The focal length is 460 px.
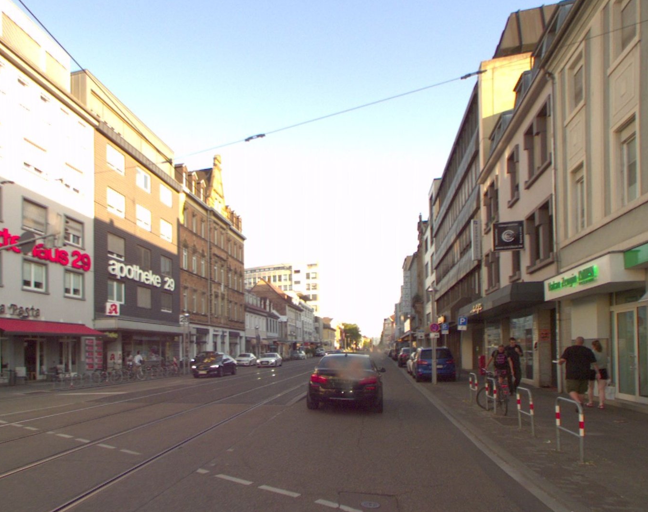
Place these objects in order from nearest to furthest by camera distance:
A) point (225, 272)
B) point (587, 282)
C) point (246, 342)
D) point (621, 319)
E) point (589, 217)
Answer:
point (587, 282)
point (621, 319)
point (589, 217)
point (225, 272)
point (246, 342)

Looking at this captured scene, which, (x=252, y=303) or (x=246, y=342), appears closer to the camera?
(x=246, y=342)

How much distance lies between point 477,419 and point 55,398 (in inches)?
545

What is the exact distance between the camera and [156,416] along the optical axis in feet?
31.9

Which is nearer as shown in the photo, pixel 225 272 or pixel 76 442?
pixel 76 442

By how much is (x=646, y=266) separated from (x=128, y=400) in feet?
45.5

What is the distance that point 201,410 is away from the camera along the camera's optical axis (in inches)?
434

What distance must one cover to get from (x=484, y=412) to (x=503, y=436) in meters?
3.68

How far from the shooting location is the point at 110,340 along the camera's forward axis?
28.5m

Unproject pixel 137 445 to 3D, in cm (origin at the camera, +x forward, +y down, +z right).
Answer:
(667, 295, -299)

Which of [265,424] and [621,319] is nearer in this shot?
[265,424]

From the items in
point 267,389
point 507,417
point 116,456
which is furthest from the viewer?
point 267,389

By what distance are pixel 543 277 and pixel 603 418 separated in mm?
9112

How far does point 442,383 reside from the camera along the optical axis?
21.7 m

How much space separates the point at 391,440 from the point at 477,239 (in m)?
23.9

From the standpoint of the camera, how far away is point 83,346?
1003 inches

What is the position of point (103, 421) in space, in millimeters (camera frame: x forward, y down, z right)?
(9064, 3495, -4819)

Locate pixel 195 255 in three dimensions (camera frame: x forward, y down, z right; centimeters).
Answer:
(4552, -15, -1296)

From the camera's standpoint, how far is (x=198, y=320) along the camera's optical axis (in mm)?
44036

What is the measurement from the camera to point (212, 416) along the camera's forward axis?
1002cm

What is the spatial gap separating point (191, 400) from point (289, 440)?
699 centimetres

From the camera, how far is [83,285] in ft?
86.5

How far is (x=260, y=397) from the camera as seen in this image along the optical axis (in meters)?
14.2
